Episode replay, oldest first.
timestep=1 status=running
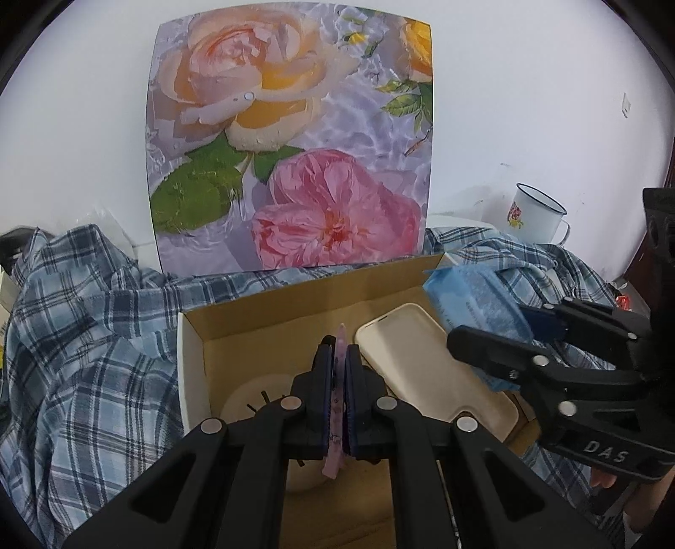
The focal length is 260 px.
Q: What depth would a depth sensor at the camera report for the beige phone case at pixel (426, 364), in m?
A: 0.194 metres.
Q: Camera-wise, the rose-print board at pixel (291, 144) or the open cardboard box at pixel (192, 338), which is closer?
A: The open cardboard box.
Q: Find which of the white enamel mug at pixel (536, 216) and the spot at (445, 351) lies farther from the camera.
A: The white enamel mug at pixel (536, 216).
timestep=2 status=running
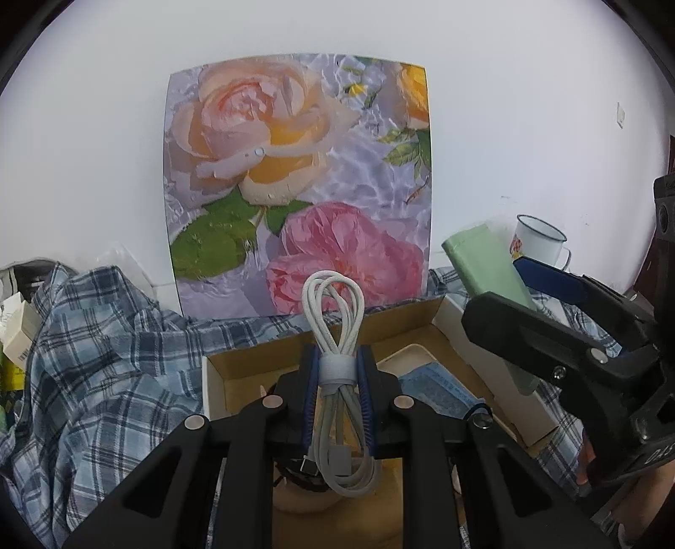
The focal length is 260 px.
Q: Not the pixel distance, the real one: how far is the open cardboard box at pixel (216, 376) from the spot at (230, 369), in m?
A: 0.015 metres.
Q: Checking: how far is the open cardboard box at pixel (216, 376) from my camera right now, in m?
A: 0.188 metres.
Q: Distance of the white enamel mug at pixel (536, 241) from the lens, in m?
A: 0.330 metres.
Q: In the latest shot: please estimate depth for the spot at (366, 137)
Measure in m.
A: 0.240 metres.
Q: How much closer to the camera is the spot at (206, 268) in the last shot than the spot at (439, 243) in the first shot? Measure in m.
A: 0.055 metres.
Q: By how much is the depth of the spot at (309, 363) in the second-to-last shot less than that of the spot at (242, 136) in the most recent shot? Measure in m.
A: 0.029 metres.
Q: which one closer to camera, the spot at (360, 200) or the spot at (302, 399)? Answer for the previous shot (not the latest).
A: The spot at (302, 399).
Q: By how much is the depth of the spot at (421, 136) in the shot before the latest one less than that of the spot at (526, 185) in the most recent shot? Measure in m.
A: 0.177 metres.
